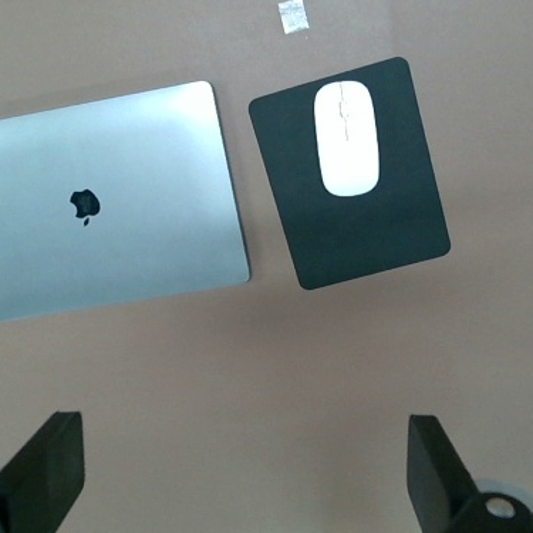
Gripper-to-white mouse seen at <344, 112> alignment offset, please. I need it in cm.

right by 7.2 cm, up by 13.3 cm

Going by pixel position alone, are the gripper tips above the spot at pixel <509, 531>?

yes

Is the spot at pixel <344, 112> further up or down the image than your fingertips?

up

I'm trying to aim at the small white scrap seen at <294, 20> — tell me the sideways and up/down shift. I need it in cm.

right by 2.2 cm, up by 22.1 cm

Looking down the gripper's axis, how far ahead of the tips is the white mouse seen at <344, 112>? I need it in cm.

approx. 39.5 cm

